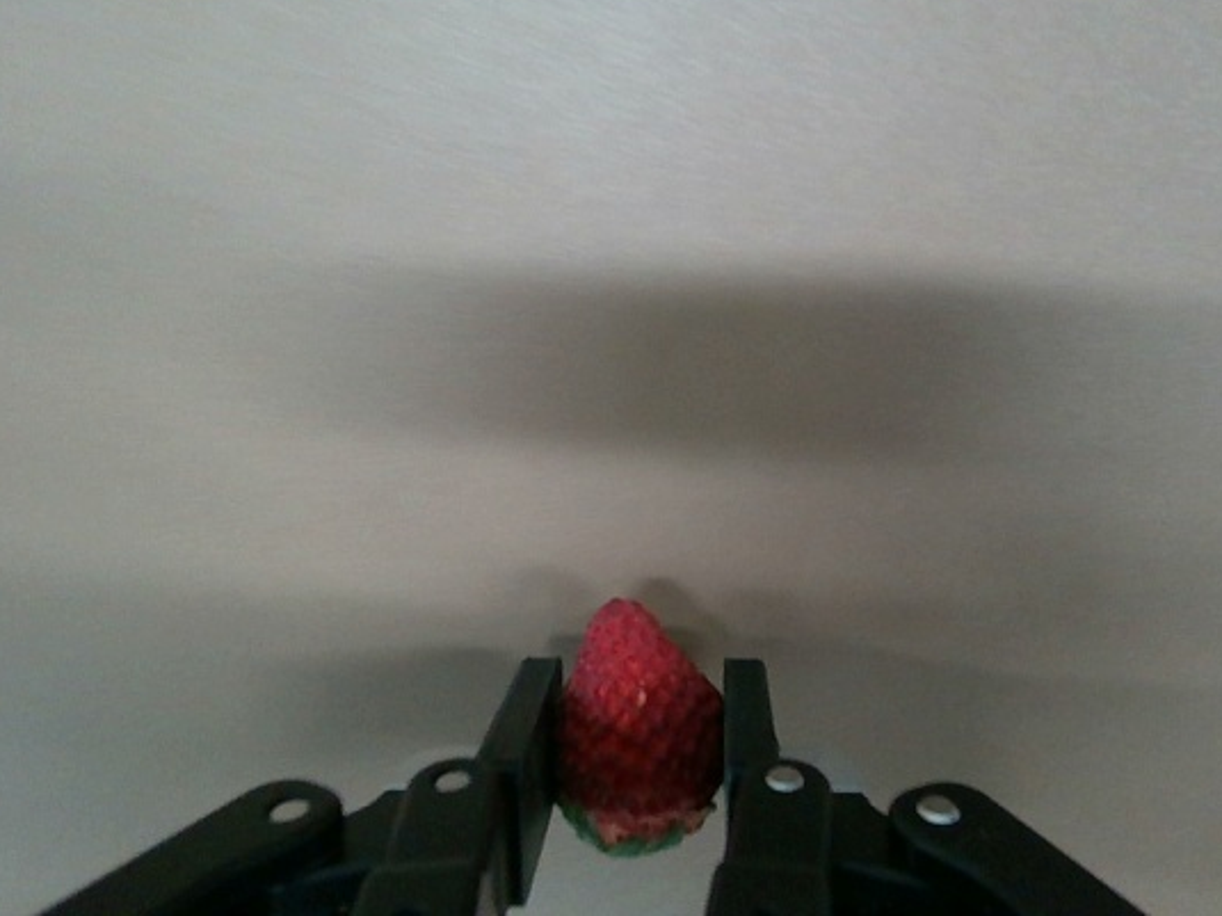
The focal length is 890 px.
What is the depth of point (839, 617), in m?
0.164
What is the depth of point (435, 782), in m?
0.116
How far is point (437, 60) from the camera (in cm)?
14.4
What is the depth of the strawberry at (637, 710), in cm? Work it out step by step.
True span: about 3.9 cm
Endpoints: (637, 601), (637, 855)
Apparent span = 855 - 601 = 254 px
Distance from the camera = focal length * true span / apparent span = 890 * 3.9 / 254 = 13.7 cm
